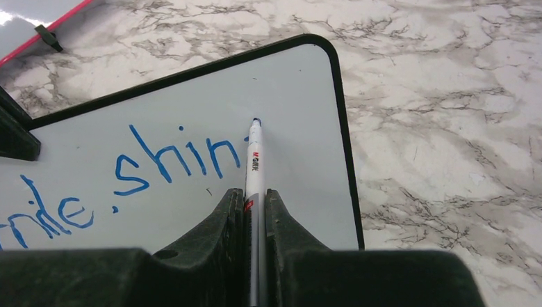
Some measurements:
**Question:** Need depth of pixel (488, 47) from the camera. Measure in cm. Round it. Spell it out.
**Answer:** forty-two centimetres

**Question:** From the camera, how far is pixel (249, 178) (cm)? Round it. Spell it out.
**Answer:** fifteen centimetres

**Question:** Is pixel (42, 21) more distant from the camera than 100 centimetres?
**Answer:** no

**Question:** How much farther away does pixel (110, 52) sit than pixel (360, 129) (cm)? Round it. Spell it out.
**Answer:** nine centimetres

